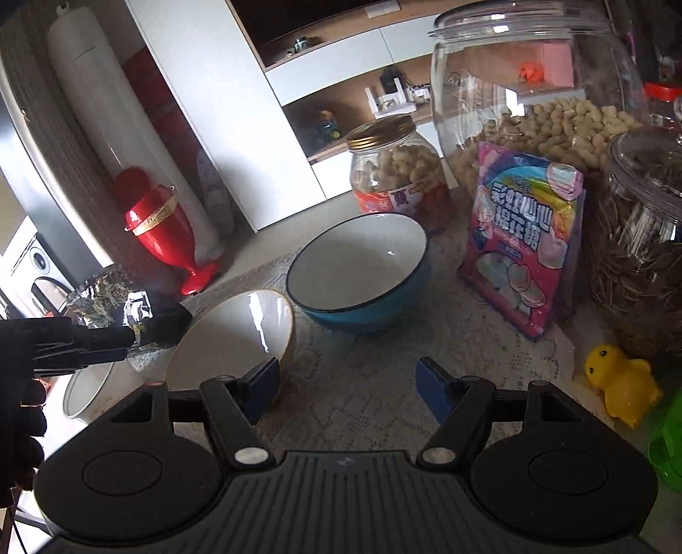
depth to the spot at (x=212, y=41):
106 cm
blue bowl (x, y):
(x=358, y=272)
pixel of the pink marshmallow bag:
(x=524, y=242)
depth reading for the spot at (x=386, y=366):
27 cm
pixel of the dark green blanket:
no dark green blanket in this image
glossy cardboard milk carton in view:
no
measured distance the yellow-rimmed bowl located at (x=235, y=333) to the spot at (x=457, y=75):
37 cm
